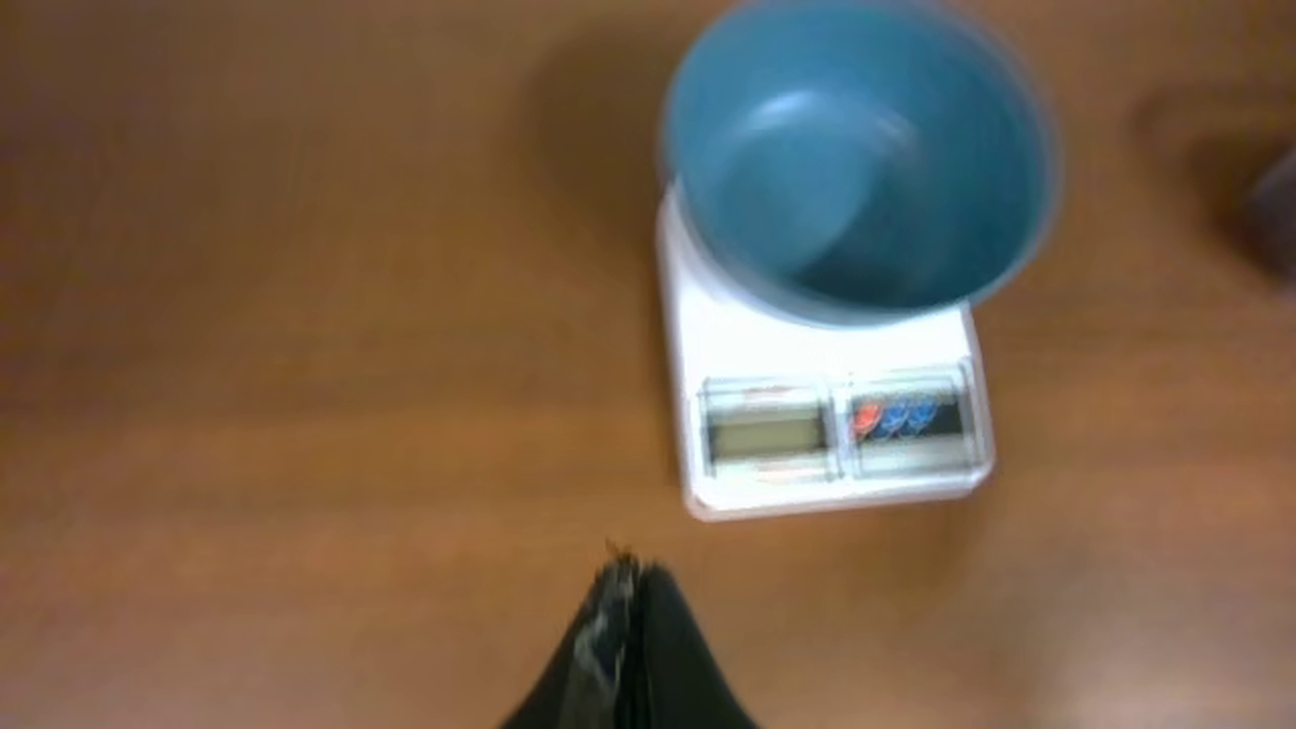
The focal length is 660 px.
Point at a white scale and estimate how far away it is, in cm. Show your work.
Pixel: (835, 414)
Edge pixels: (673, 356), (973, 328)
Span in the image = √((973 - 673)² + (356 - 328)²) = 301 px
Physical span ≈ 16.1 cm
Distance from the camera = focal length × physical span / span in the image = 660 × 16.1 / 301 = 35.3 cm
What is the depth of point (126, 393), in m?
0.323
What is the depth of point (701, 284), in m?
0.340
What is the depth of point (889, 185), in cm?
35.0
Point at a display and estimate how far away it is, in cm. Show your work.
Pixel: (750, 434)
Edge pixels: (708, 436), (826, 429)
Span in the image = √((826 - 708)² + (436 - 429)²) = 118 px
Physical span ≈ 5.9 cm
Distance from the camera = focal length × physical span / span in the image = 660 × 5.9 / 118 = 33.0 cm
